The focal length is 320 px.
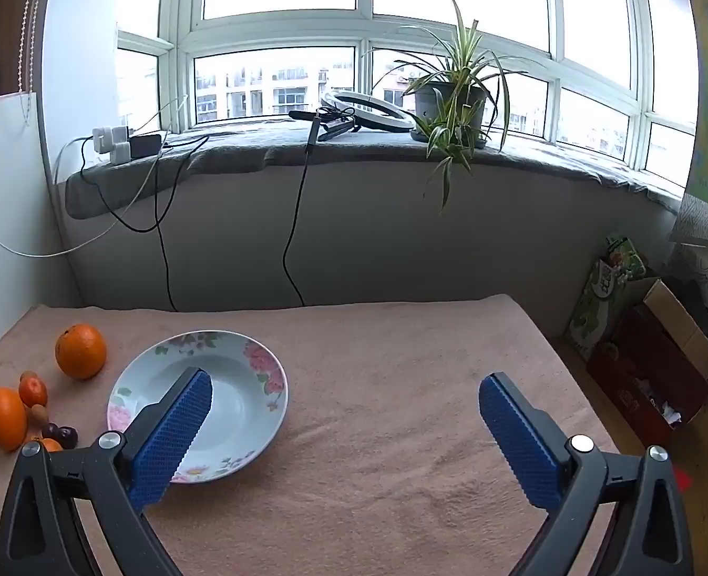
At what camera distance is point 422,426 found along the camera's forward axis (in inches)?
10.72

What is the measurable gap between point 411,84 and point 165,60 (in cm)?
102.3

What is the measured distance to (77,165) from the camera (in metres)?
0.45

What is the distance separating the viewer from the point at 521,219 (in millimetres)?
551

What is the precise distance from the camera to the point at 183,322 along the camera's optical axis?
386mm

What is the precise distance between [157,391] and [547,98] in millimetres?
1738

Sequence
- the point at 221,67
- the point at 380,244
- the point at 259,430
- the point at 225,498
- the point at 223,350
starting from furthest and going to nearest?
the point at 221,67, the point at 380,244, the point at 223,350, the point at 259,430, the point at 225,498

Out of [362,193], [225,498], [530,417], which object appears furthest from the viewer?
[362,193]

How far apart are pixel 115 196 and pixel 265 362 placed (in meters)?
0.42

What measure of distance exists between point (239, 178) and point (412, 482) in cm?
45.7

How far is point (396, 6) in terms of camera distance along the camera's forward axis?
0.89 m

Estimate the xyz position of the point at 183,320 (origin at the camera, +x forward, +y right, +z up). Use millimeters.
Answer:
(389, -228, -45)

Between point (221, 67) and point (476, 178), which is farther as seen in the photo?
point (221, 67)

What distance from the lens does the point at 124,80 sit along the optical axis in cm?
63.9

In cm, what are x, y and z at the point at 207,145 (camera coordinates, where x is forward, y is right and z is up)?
(45.6, -24.0, 23.4)

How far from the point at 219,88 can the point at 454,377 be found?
1288mm

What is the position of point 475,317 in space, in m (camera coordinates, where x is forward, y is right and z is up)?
(0.411, 0.163, -0.040)

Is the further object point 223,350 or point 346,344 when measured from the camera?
point 346,344

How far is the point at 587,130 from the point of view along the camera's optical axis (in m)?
1.22

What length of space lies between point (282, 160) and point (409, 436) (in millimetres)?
406

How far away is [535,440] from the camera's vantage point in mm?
69

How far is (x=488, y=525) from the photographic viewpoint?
0.597ft

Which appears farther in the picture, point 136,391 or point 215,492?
point 136,391
